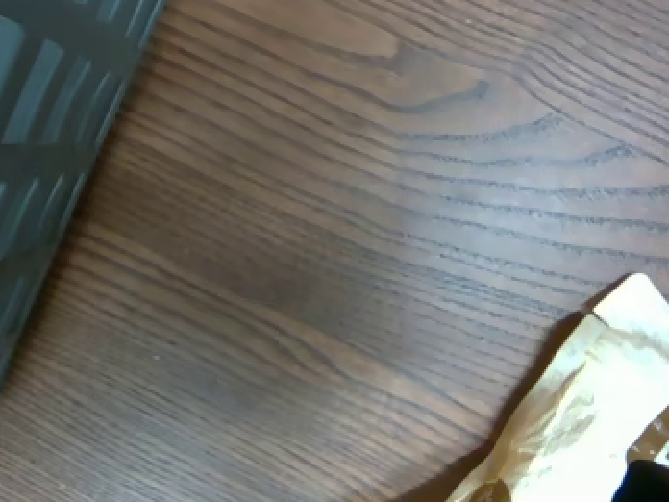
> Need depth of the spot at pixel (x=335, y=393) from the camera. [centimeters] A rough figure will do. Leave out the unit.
27
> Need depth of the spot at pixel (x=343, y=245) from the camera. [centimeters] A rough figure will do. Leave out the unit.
27
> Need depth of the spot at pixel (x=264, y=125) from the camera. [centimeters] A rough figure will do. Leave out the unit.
26
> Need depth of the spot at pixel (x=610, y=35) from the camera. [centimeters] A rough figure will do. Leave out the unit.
26
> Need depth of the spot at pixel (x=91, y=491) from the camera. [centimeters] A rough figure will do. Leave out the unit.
28
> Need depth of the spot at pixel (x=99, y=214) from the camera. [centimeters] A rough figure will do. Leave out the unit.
26
